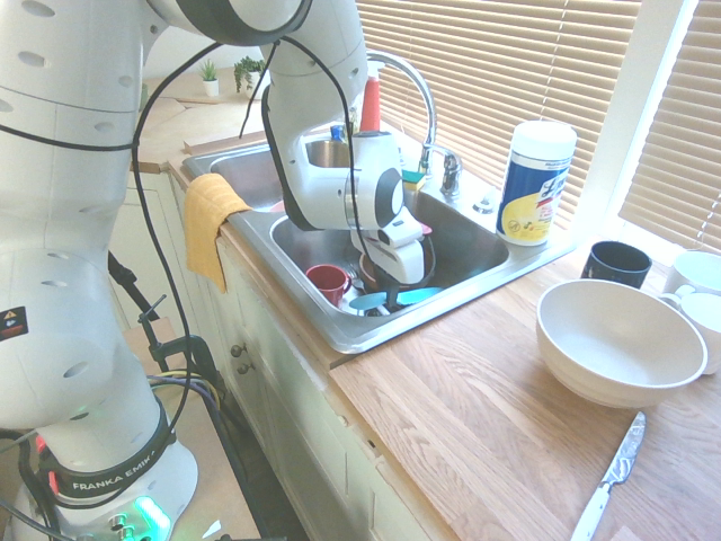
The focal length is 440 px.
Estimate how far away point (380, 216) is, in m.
0.66
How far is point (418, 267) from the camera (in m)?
0.76
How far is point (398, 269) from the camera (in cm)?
78.0
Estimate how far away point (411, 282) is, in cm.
76.9
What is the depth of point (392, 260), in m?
0.79
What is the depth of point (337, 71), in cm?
48.2
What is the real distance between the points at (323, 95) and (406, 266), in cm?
33.8
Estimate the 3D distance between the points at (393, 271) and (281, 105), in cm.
37.0
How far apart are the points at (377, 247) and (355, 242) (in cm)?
8.8
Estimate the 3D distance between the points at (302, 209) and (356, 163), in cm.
10.8
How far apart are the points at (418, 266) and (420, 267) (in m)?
0.006
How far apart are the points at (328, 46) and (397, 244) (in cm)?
34.4
